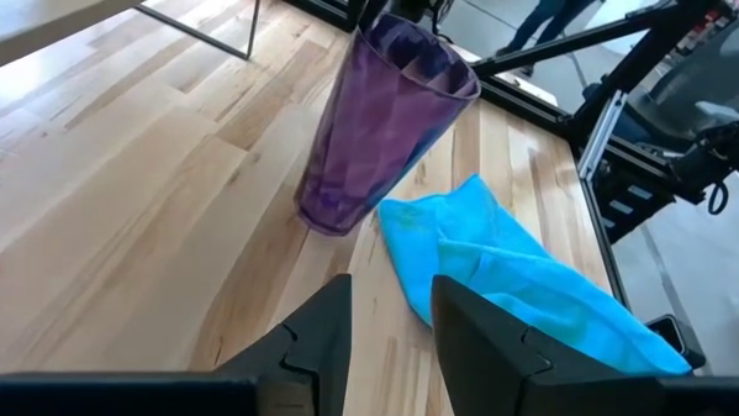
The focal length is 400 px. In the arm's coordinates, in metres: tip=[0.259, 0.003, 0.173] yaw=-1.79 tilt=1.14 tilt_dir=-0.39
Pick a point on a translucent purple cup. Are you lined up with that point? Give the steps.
Translucent purple cup: pixel (378, 124)
Where the gripper would land if lowered vertically: below the image
Gap right in the image ≈ 0.016 m
Gap up in the image ≈ 0.160 m
Image right, in the arm's axes = (cos(yaw), sin(yaw)) = (cos(-1.79), sin(-1.79)) = (-0.217, -0.976)
Image up, in the arm's axes = (-sin(yaw), cos(yaw)) = (0.976, -0.217)
Move = gap right · image right + gap up · image up = 0.016 · (-0.217, -0.976) + 0.160 · (0.976, -0.217) = (0.153, -0.050) m
New position = tip + move = (0.259, 0.003) + (0.153, -0.050) = (0.412, -0.047) m
Distance to move = √(0.153² + (-0.050)²) = 0.161 m
Lined up (within 0.02 m)? 0.161 ≥ 0.02, so no
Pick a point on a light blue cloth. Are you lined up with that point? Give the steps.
Light blue cloth: pixel (507, 272)
Where the gripper would land if lowered vertically: below the image
Gap right in the image ≈ 0.203 m
Gap up in the image ≈ 0.176 m
Image right, in the arm's axes = (cos(yaw), sin(yaw)) = (cos(-1.79), sin(-1.79)) = (-0.217, -0.976)
Image up, in the arm's axes = (-sin(yaw), cos(yaw)) = (0.976, -0.217)
Move = gap right · image right + gap up · image up = 0.203 · (-0.217, -0.976) + 0.176 · (0.976, -0.217) = (0.128, -0.236) m
New position = tip + move = (0.259, 0.003) + (0.128, -0.236) = (0.387, -0.233) m
Distance to move = √(0.128² + (-0.236)²) = 0.268 m
Lined up (within 0.02 m)? 0.268 ≥ 0.02, so no
